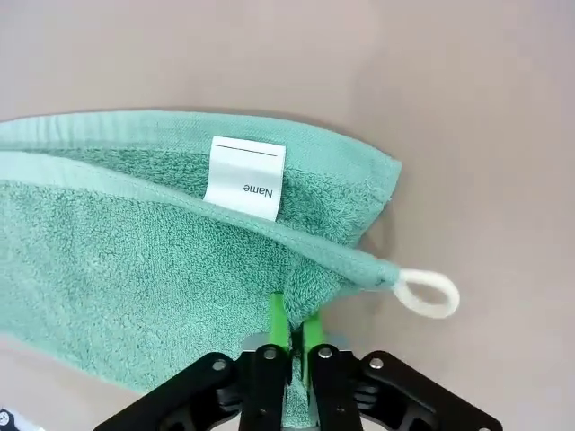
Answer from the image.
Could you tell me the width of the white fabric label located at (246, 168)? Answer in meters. About 0.031 meters across.
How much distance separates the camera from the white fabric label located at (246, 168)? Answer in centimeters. The white fabric label located at (246, 168) sits about 13.0 centimeters away.
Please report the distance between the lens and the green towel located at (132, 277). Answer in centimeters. Its depth is about 14.8 centimeters.
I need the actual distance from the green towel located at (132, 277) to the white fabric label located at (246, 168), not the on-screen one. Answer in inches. I'd say 3.2 inches.
